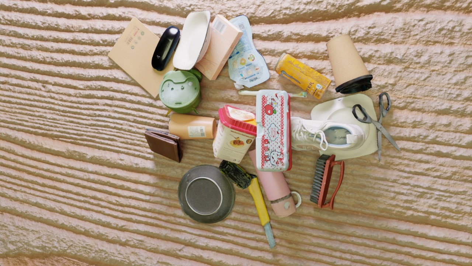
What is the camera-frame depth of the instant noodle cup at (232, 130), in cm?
91.3
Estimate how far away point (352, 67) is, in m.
0.802
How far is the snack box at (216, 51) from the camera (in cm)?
92.8
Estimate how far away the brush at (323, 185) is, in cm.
88.5
